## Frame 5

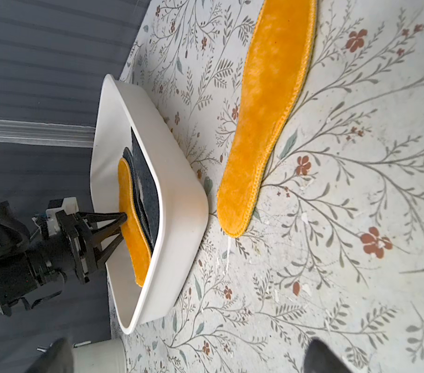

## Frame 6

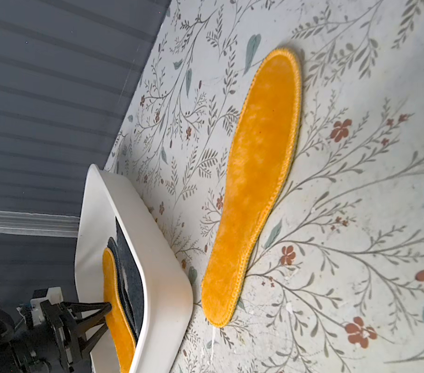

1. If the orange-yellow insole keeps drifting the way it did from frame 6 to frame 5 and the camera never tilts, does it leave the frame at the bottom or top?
top
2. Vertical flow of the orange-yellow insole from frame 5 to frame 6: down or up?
down
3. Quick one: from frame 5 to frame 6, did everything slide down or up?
down
